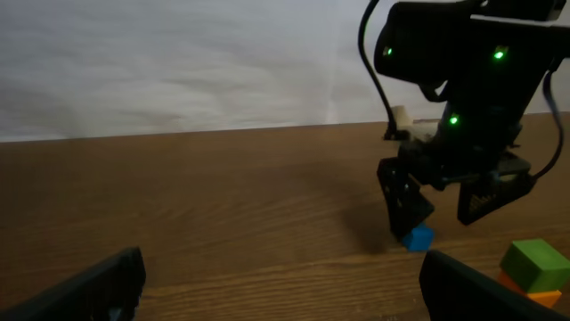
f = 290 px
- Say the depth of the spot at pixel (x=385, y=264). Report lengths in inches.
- About 12.9 inches.
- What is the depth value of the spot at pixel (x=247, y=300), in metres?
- About 0.283 metres from the camera.
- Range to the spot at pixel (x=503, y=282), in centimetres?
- The depth is 23.5 centimetres.
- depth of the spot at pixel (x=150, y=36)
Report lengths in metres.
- Somewhere near 0.521 metres.
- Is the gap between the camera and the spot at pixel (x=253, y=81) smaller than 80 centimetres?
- Yes.
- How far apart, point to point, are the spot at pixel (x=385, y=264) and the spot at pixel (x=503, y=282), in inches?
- Approximately 4.5 inches.
